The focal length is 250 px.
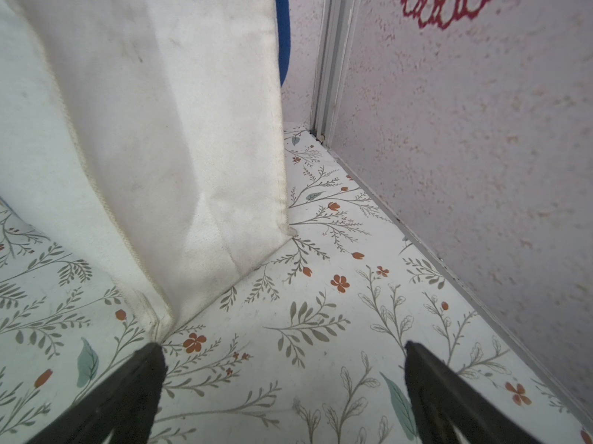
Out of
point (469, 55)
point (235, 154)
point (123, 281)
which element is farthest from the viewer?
point (469, 55)

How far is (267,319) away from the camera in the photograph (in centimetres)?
19.9

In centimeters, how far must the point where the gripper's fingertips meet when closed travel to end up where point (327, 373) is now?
9.9

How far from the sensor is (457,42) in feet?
0.874

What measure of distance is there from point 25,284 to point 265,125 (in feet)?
0.766

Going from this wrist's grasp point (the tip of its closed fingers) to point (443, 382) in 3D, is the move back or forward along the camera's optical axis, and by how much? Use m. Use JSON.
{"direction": "back", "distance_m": 0.019}

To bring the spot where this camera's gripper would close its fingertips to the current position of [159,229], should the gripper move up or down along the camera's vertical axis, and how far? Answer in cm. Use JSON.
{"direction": "up", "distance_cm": 4.4}

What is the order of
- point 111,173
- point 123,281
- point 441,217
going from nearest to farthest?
1. point 111,173
2. point 123,281
3. point 441,217

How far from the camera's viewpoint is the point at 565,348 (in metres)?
0.228

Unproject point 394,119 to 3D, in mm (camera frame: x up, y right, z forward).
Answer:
(137, 139, 360)

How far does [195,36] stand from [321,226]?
0.197 meters

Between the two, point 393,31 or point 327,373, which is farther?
point 393,31

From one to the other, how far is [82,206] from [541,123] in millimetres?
337

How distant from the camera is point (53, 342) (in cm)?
16.8

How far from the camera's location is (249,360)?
177 millimetres

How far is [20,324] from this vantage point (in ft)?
0.572

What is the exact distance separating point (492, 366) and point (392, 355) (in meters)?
0.073

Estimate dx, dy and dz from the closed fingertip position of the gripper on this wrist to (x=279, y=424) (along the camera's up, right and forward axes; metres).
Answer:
(-0.067, -0.007, 0.058)

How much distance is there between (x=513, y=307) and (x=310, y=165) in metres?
0.278

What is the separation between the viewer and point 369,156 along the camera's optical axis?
0.423 m

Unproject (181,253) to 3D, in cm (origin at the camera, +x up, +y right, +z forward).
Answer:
(-2.1, -8.5, 18.0)

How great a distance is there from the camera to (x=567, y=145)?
206 millimetres

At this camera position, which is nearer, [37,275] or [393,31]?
[37,275]

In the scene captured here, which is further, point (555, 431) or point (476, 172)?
point (476, 172)

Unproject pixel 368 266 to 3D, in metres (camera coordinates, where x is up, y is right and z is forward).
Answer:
(-0.040, 0.070, 0.249)

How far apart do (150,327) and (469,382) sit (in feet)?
0.759

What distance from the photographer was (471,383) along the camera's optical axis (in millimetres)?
183
